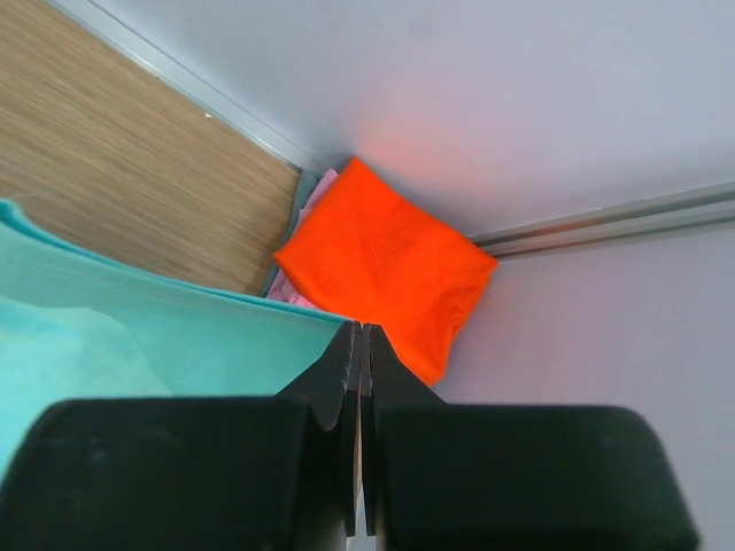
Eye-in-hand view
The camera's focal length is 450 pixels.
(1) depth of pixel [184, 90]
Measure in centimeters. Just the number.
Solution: 45.8
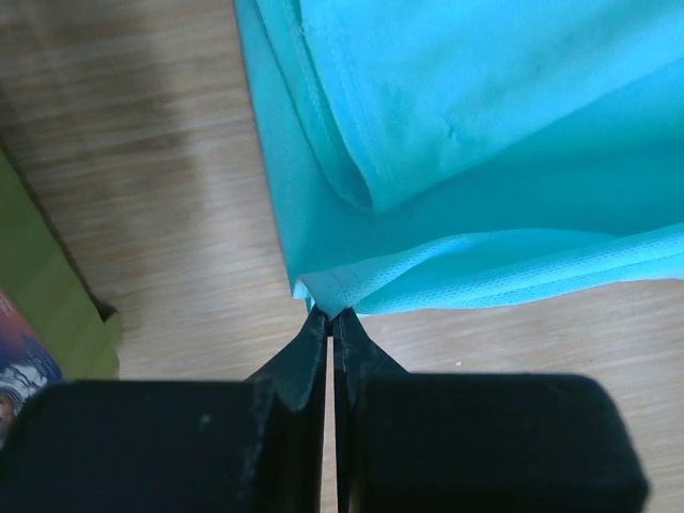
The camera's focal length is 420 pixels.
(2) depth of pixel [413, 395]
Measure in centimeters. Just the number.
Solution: 3.4
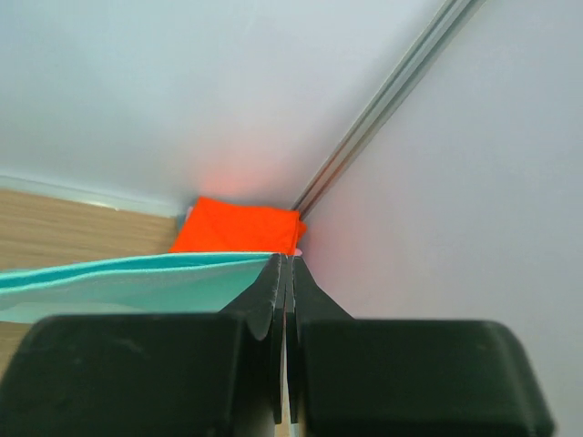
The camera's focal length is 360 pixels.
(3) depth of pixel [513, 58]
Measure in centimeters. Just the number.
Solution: 40.0
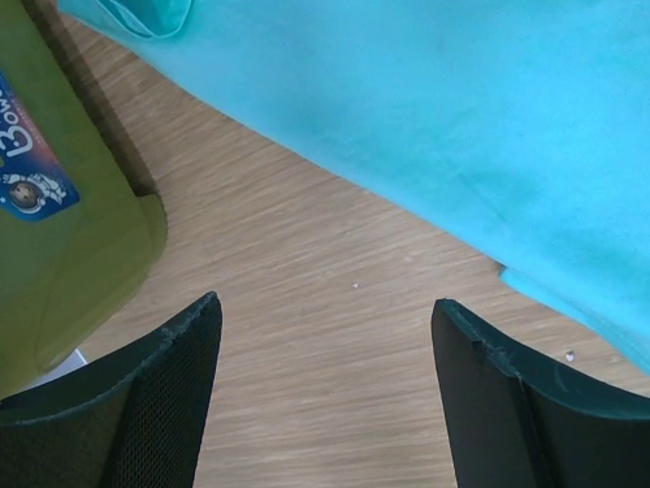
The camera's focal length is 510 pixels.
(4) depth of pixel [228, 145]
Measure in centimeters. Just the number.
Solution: 32.3
